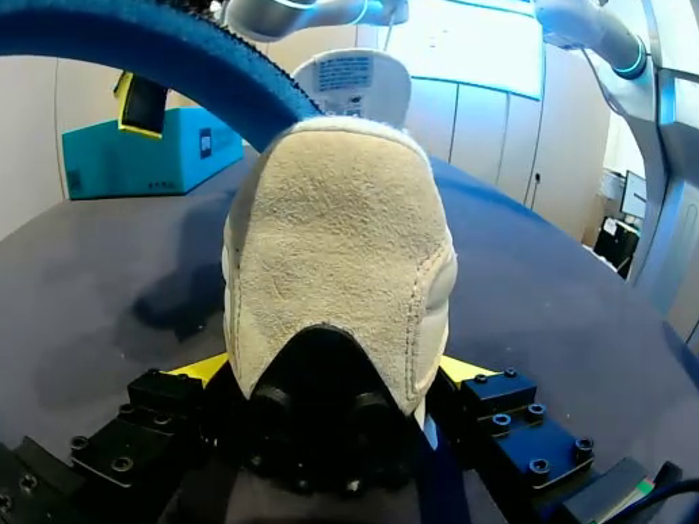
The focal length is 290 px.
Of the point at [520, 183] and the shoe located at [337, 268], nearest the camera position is the shoe located at [337, 268].
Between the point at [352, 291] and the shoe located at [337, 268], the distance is 0.6cm.
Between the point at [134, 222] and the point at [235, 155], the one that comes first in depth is the point at [134, 222].
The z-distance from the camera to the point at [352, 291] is 6.2cm.
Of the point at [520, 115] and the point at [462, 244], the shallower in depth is the point at [462, 244].
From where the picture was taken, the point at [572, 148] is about 176.6cm away.
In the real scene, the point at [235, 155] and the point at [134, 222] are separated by 40.2cm, point to point.
